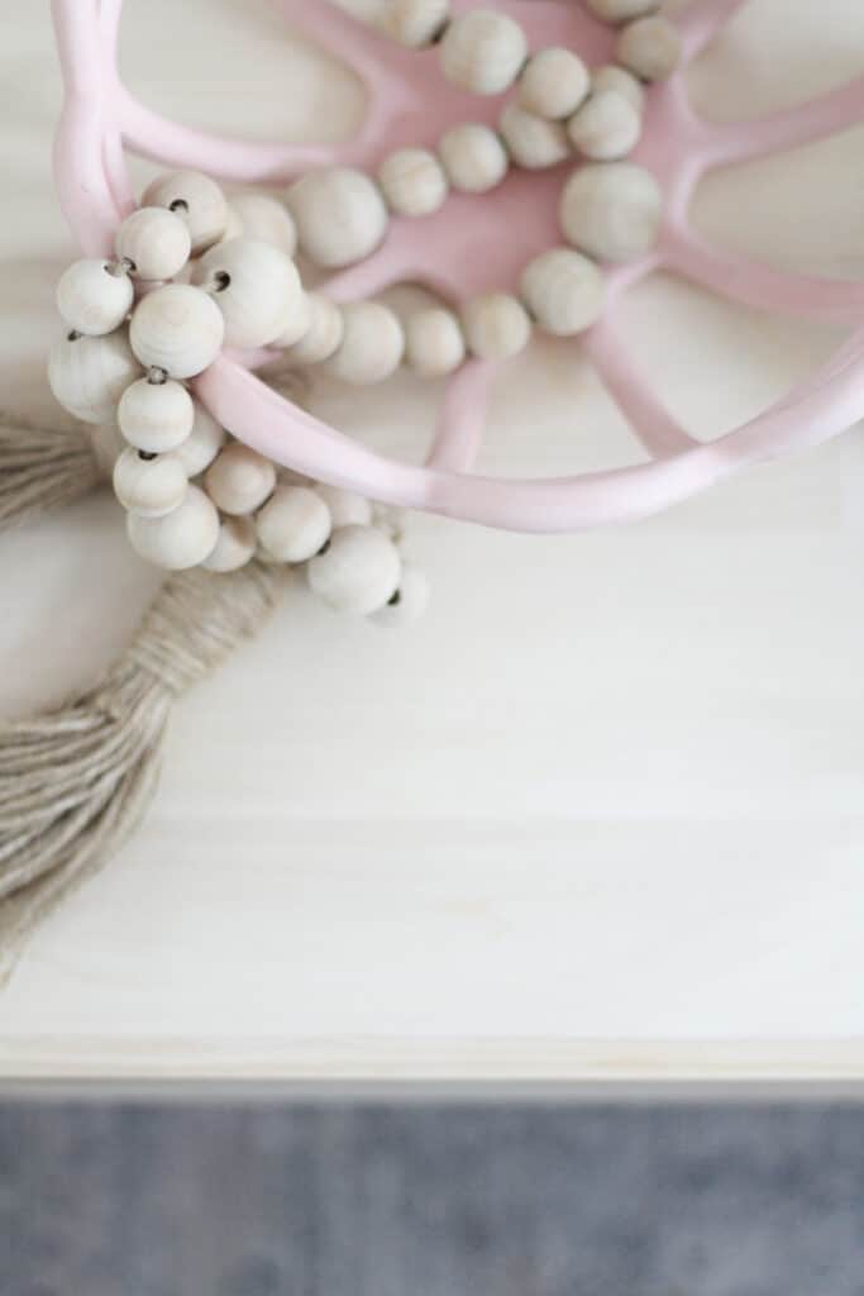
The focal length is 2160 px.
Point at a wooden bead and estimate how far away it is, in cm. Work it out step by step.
Location: (251, 289)
Edge pixels: (222, 243), (278, 334)
Size in the image = sqrt((278 - 222)**2 + (334 - 243)**2) = 107 px
Actual size ~ 2.5 cm
Distance from the camera = focal length * actual size / size in the image = 2160 * 2.5 / 107 = 50.5 cm
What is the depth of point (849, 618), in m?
0.585
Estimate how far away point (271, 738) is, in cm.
58.0
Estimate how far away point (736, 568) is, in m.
0.588
